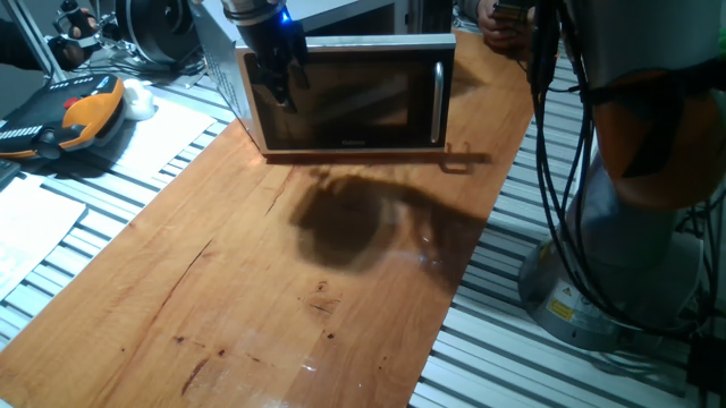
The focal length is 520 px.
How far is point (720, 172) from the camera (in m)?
0.481
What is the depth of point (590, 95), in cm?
51.3
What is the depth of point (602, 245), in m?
0.665
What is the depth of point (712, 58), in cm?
44.9
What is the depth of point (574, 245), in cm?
69.1
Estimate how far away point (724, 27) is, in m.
0.448
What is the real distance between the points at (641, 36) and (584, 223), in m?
0.288
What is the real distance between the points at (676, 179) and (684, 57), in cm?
11.0
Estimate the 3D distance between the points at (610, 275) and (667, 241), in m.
0.079
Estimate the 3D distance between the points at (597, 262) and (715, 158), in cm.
23.1
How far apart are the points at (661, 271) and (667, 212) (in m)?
0.194
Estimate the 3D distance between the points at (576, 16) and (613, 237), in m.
0.298
